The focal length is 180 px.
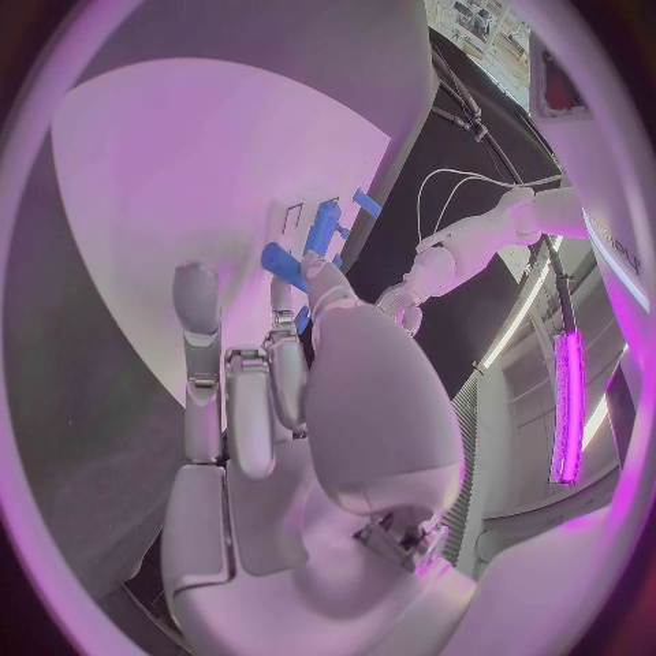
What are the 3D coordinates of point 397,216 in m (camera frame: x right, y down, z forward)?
(0.311, -0.368, 0.677)

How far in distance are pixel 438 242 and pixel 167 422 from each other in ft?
1.702

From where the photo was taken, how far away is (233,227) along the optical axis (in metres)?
0.093

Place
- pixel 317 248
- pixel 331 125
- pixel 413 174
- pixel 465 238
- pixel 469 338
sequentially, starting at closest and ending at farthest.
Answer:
pixel 331 125
pixel 317 248
pixel 465 238
pixel 413 174
pixel 469 338

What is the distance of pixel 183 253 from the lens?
72 mm

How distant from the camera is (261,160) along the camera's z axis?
0.082 metres

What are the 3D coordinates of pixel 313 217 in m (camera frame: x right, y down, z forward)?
(-0.007, -0.076, 0.149)

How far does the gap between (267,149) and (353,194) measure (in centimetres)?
19.0

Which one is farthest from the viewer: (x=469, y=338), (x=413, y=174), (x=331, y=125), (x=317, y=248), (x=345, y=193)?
(x=469, y=338)

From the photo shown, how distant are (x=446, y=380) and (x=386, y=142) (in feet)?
3.970

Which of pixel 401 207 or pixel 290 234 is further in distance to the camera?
pixel 401 207

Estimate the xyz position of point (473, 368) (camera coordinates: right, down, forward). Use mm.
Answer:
(1005, 220, 968)

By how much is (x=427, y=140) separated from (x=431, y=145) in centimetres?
2.2

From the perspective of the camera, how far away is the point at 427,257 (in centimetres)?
34.8

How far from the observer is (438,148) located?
0.466m

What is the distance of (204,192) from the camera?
0.211ft

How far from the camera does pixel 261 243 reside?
0.127 metres

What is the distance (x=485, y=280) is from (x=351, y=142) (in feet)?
3.772

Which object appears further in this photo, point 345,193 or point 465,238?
point 465,238

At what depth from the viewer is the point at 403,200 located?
2.077ft

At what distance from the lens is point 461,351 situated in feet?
3.218

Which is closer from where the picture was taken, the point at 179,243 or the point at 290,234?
the point at 179,243

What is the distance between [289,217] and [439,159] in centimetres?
72.2
